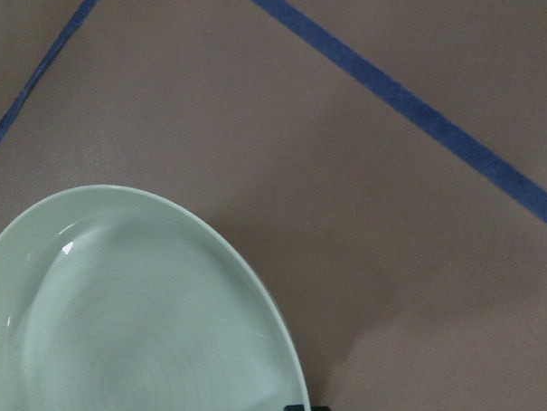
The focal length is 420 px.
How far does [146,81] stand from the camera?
0.749ft

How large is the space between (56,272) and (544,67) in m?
0.246

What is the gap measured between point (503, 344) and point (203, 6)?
8.36 inches

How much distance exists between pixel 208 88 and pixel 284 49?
4.3 cm

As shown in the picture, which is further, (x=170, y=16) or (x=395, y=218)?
(x=170, y=16)

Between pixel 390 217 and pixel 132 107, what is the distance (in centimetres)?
14.9

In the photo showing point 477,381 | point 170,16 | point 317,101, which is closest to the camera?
point 477,381

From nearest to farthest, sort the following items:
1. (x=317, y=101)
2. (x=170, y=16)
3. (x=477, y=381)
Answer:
(x=477, y=381) → (x=317, y=101) → (x=170, y=16)

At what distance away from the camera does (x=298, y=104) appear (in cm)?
20.0

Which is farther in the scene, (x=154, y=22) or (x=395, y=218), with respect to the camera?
(x=154, y=22)

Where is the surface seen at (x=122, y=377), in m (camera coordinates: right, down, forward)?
(-0.074, 0.084, 0.206)

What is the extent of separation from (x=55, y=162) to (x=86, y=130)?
1.10 inches

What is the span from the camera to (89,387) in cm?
21.2

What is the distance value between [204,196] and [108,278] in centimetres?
6.2

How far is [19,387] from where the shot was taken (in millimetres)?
221

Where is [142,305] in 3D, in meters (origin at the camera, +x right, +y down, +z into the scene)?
(-0.063, 0.048, 0.202)

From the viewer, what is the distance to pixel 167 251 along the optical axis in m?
0.198

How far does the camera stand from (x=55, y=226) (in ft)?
0.685

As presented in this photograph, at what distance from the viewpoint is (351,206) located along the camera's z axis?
18.9 cm

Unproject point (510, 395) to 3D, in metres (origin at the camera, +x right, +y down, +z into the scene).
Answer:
(0.095, 0.076, 0.167)

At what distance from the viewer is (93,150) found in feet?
0.778

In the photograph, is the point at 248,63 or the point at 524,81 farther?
the point at 248,63

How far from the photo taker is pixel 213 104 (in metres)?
0.214
